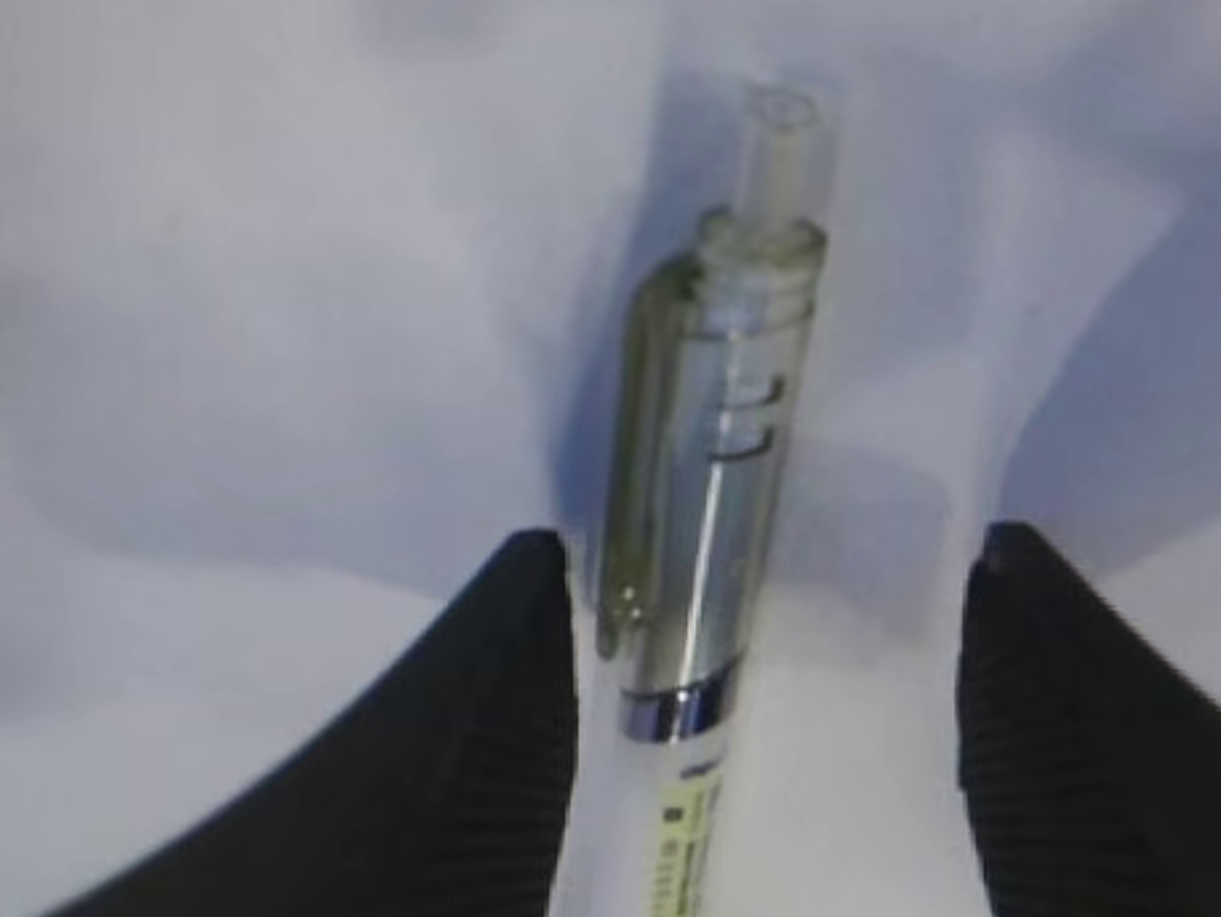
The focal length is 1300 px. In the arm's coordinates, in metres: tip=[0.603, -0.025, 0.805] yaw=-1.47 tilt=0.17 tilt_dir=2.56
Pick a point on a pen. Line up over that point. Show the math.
Pen: at (718, 329)
Spot straight below the gripper: (762, 563)
Offset right in the picture ≈ -0.004 m
Offset up in the picture ≈ 0.026 m
Picture right, in the arm's axes = (cos(yaw), sin(yaw)) = (cos(-1.47), sin(-1.47)) = (0.101, -0.995)
Picture up, in the arm's axes = (-sin(yaw), cos(yaw)) = (0.995, 0.101)
Move = offset right × picture right + offset up × picture up = -0.004 × (0.101, -0.995) + 0.026 × (0.995, 0.101) = (0.025, 0.007) m
Goal = tip + move = (0.603, -0.025) + (0.025, 0.007) = (0.628, -0.018) m
Length of the move = √(0.025² + 0.007²) = 0.026 m
Lined up already (within 0.02 m)? 0.026 ≥ 0.02, so no
